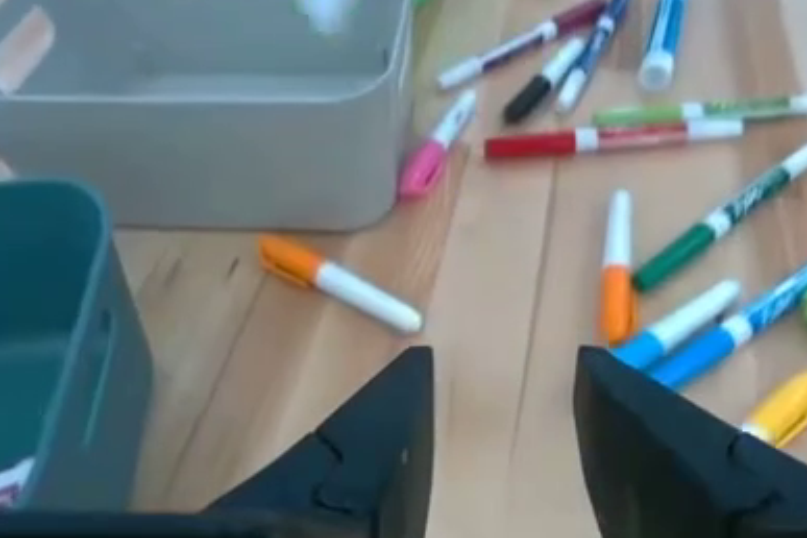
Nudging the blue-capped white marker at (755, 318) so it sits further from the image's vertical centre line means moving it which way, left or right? right
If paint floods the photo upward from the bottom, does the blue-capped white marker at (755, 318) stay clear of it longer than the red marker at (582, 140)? no
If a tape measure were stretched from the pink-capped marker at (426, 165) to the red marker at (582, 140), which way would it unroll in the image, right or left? right
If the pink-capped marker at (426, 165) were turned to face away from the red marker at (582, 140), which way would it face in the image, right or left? left
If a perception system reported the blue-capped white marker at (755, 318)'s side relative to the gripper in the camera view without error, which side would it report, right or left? right
